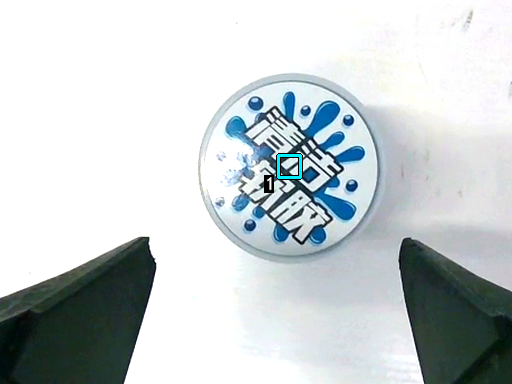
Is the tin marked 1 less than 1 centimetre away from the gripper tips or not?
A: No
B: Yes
A: No

